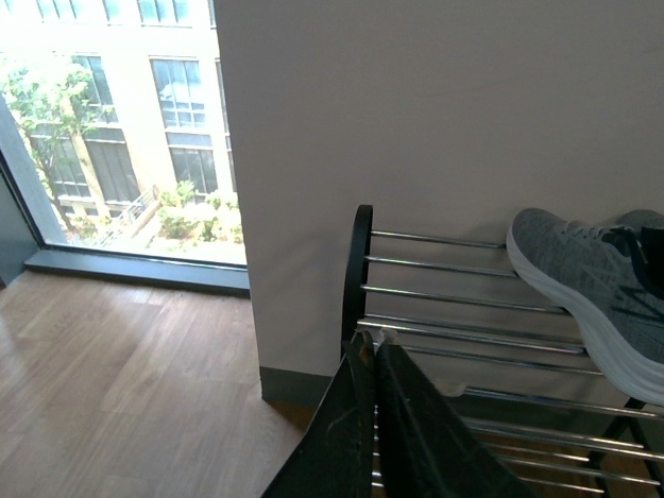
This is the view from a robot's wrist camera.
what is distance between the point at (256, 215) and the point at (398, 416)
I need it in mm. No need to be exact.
roughly 572 millimetres

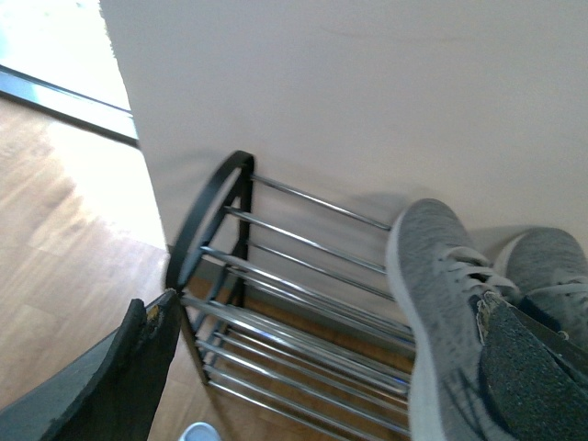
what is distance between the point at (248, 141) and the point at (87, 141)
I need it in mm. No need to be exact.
roughly 865 millimetres

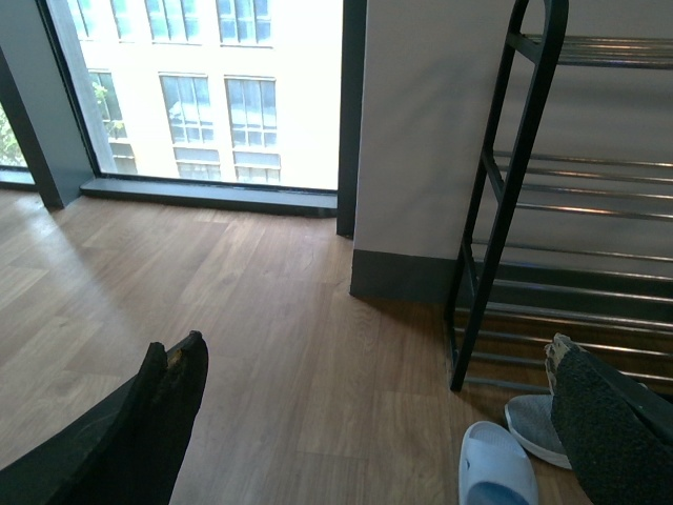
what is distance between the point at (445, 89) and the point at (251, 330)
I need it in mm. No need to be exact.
roughly 534 millimetres

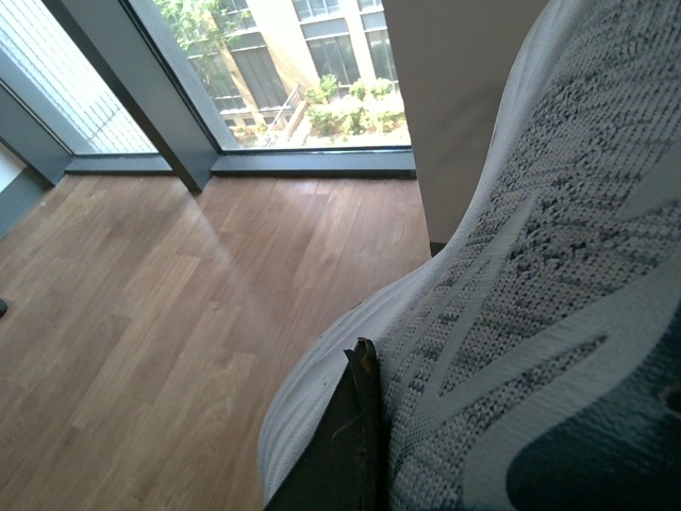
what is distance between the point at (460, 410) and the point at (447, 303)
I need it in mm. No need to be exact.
roughly 22 millimetres

